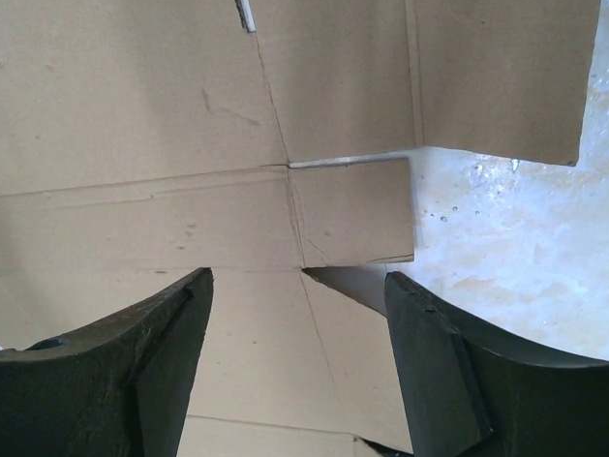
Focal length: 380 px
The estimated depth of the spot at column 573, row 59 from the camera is 0.13 meters.
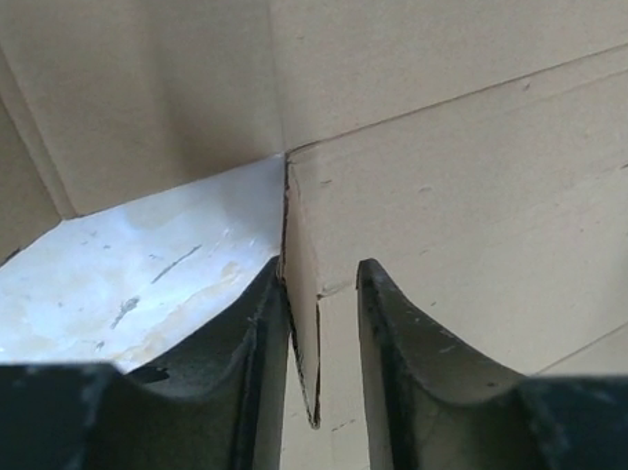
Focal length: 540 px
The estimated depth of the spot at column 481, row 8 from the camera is 0.16 meters.
